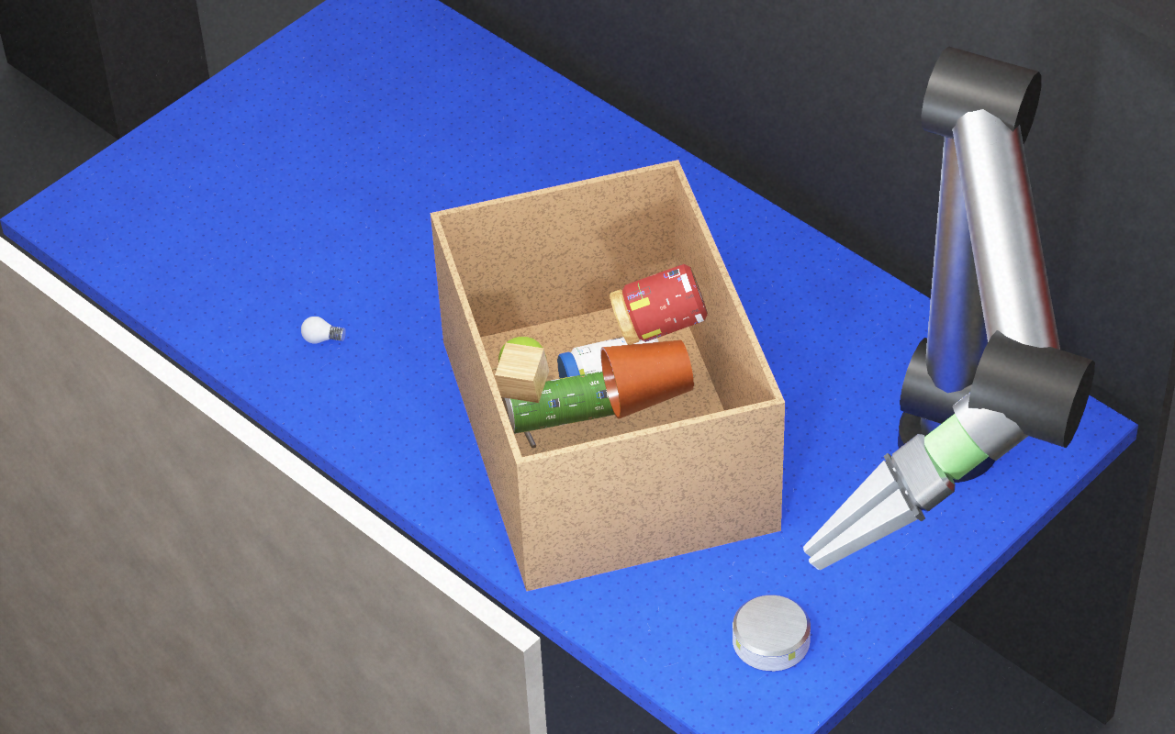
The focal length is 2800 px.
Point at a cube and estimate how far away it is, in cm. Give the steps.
Pixel: (521, 372)
Opposite edges: (517, 399), (526, 346)
Apparent size = sqrt((526 - 517)^2 + (399 - 346)^2) = 54 px
Real size: about 6.2 cm
Distance = focal length * real size / apparent size = 2800 * 6.2 / 54 = 321.5 cm
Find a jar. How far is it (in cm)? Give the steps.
Pixel: (658, 305)
Opposite edges: (616, 320), (699, 290)
Apparent size = sqrt((699 - 616)^2 + (320 - 290)^2) = 88 px
Real size: about 9.9 cm
Distance = focal length * real size / apparent size = 2800 * 9.9 / 88 = 315.0 cm
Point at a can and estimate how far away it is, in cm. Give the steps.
Pixel: (771, 632)
Opposite edges: (732, 633), (810, 633)
Apparent size = 810 - 732 = 78 px
Real size: about 8.4 cm
Distance = focal length * real size / apparent size = 2800 * 8.4 / 78 = 301.5 cm
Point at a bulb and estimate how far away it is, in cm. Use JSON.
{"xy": [320, 330], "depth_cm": 338.6}
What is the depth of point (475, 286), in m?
3.337
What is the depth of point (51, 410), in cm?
284.9
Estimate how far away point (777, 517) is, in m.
3.166
